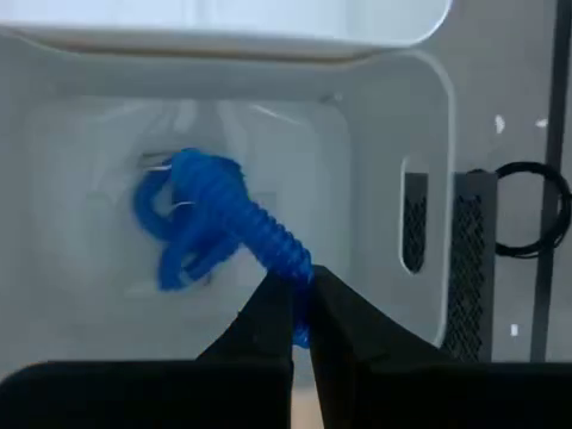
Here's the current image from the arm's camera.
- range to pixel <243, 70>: 166 mm
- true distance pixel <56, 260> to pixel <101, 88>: 91 mm
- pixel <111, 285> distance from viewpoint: 200 mm
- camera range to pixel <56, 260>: 192 mm
